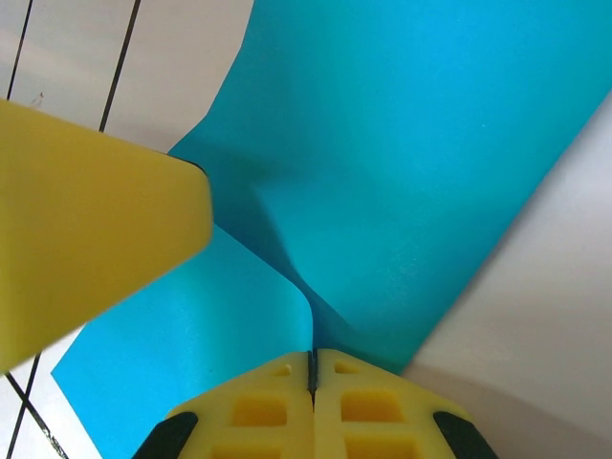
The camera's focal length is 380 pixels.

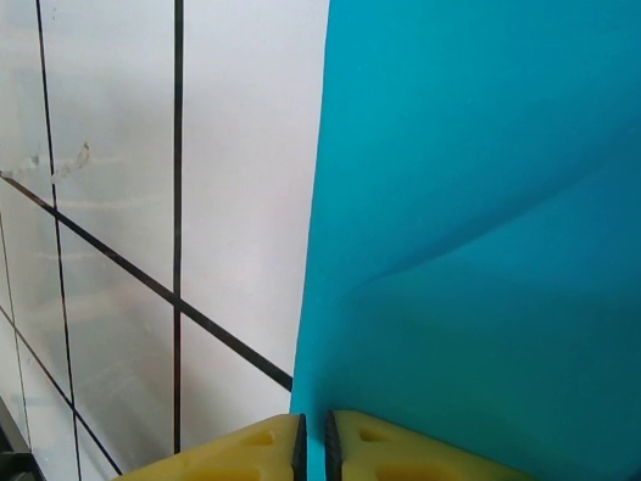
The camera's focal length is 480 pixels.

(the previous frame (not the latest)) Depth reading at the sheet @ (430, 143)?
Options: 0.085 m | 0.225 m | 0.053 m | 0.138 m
0.085 m
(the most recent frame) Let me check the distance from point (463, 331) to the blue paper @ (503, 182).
0.022 m
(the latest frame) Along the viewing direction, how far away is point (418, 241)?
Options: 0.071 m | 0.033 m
0.071 m
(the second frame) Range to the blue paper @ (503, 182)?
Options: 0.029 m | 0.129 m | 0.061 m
0.061 m
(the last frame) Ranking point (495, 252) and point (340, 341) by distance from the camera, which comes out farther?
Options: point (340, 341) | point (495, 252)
point (340, 341)
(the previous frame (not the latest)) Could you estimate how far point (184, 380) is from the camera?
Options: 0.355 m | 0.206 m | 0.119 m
0.119 m
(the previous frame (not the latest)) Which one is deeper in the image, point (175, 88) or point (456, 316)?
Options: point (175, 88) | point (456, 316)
point (175, 88)
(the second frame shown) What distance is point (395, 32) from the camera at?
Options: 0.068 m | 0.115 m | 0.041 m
0.068 m
